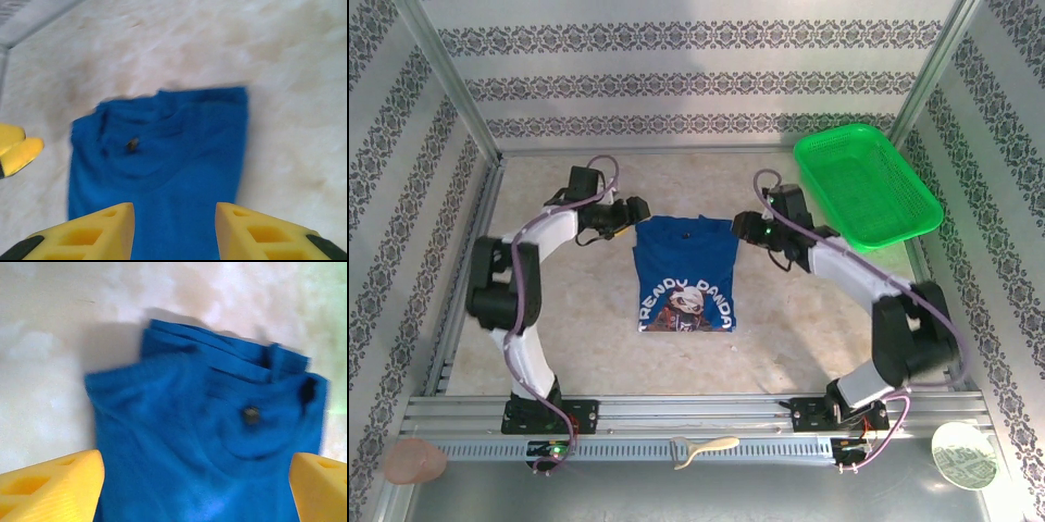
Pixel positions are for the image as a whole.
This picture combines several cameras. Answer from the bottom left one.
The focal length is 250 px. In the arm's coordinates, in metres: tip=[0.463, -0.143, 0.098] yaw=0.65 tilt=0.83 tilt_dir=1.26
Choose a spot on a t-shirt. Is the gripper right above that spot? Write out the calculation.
T-shirt: pixel (204, 429)
Spot straight below the gripper: (127, 434)
Error right in the picture ≈ 0.056 m
Error up in the picture ≈ -0.005 m, after correcting for the viewing angle (in raw pixels, the point is above the landing spot)
Picture right, in the arm's axes = (cos(yaw), sin(yaw)) = (cos(0.65), sin(0.65)) = (0.796, 0.605)
Picture up, in the arm's axes = (-sin(yaw), cos(yaw)) = (-0.605, 0.796)
Move = error right · picture right + error up · picture up = 0.056 · (0.796, 0.605) + (-0.005) · (-0.605, 0.796) = (0.048, 0.030) m
Target = tip + move = (0.463, -0.143) + (0.048, 0.030) = (0.511, -0.113) m
Length of the move = √(0.048² + 0.030²) = 0.057 m
Lined up (within 0.02 m)? 0.057 ≥ 0.02, so no
